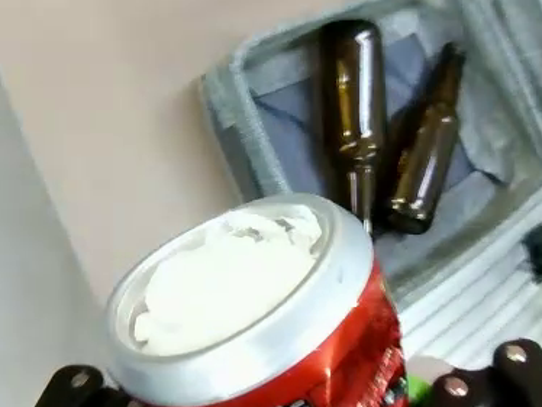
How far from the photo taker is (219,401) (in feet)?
0.278

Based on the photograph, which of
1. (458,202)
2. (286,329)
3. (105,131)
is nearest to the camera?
(286,329)

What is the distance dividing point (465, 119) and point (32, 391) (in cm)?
111.0

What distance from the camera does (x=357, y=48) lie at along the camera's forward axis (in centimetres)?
42.3

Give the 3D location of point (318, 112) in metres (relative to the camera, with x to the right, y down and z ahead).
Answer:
(0.042, -0.080, 0.457)

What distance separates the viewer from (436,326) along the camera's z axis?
2.140 feet

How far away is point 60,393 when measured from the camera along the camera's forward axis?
105 mm

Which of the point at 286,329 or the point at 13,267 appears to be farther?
the point at 13,267

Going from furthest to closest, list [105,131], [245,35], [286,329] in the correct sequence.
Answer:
[245,35], [105,131], [286,329]

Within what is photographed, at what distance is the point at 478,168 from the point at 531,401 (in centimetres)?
45.8

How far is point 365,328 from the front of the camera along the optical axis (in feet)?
0.314

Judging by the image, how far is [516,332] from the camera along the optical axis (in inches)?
27.88

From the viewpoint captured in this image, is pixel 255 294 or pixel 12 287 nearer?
pixel 255 294

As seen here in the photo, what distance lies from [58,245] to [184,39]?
2.966 feet

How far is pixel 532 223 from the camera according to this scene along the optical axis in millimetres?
741

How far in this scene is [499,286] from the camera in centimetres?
70.3

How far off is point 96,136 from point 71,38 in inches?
3.41

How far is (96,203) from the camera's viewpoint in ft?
1.262

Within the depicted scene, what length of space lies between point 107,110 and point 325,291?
34.6 cm

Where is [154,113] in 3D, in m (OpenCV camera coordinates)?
(-0.093, -0.072, 0.409)

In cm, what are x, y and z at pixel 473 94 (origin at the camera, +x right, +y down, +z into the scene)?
(21.2, -11.0, 51.4)

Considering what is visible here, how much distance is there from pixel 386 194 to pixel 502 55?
0.185 m
